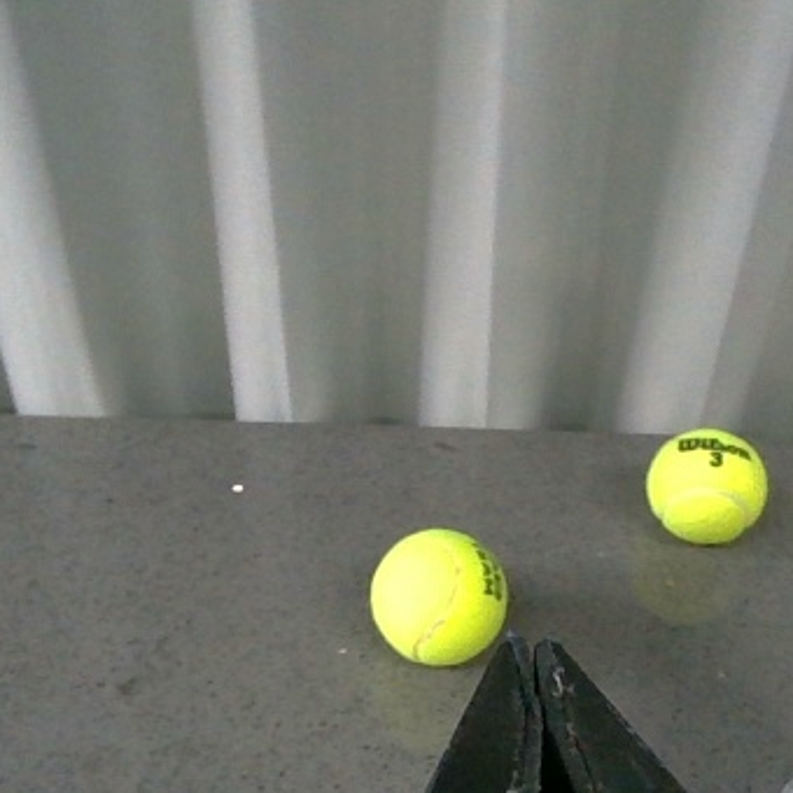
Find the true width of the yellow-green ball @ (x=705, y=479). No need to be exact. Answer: 0.07 m.
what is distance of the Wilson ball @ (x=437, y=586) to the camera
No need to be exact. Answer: 0.44 m.
